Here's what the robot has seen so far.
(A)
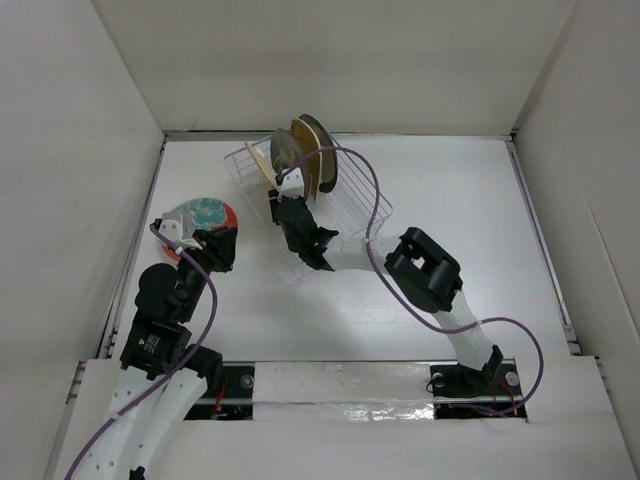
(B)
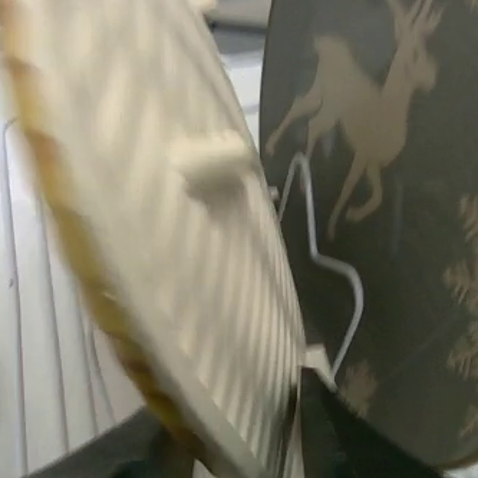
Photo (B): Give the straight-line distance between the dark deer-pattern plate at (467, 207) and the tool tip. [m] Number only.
0.077

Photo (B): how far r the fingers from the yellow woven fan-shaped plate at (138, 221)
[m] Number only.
0.082

